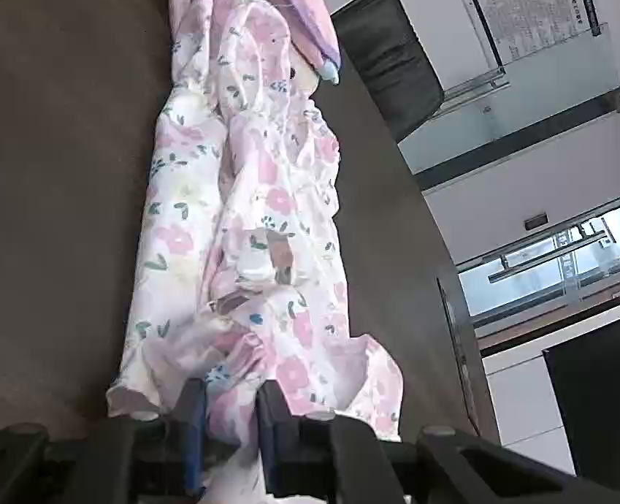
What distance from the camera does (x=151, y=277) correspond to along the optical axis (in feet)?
0.617

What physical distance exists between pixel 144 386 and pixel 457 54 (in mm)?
3519

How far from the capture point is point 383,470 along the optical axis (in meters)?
0.083

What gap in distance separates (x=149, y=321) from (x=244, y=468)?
6.3 centimetres

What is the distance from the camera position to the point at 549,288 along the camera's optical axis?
3371 mm

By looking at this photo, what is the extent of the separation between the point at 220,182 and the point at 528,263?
3472 mm

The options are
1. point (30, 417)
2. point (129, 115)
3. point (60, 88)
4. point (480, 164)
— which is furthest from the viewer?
point (480, 164)

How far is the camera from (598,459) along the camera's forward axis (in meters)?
2.099

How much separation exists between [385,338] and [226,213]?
30.8 cm

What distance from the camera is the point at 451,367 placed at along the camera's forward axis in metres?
0.839

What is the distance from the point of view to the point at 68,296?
158 millimetres

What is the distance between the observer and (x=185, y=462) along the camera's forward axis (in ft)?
0.307

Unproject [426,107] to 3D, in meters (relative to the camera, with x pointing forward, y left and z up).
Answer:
(1.813, -0.404, 0.488)

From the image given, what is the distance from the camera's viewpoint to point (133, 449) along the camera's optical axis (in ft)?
0.292

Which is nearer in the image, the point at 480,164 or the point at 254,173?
the point at 254,173

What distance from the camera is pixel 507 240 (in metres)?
3.491

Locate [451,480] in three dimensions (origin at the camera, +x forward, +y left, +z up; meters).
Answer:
(0.078, -0.023, -0.035)

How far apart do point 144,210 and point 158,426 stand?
124mm

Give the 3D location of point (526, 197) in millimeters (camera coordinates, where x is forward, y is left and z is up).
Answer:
(3596, -1504, 374)

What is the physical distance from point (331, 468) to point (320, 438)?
0.051ft

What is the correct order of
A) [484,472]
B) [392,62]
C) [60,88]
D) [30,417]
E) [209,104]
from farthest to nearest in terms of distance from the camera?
1. [392,62]
2. [209,104]
3. [60,88]
4. [30,417]
5. [484,472]

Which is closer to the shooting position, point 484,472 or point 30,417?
point 484,472
